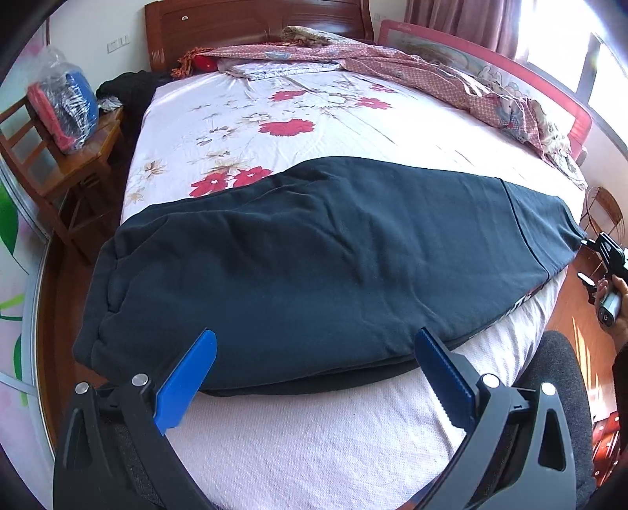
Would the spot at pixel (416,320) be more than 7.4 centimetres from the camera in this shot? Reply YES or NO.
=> YES
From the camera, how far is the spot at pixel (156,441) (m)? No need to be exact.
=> 0.04 metres
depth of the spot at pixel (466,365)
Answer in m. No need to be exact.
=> 0.07 metres
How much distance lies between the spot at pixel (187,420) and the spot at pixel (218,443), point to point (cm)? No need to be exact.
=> 3 centimetres
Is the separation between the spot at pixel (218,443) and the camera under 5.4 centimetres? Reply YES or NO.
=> NO
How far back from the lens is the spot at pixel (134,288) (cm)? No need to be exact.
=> 15 centimetres
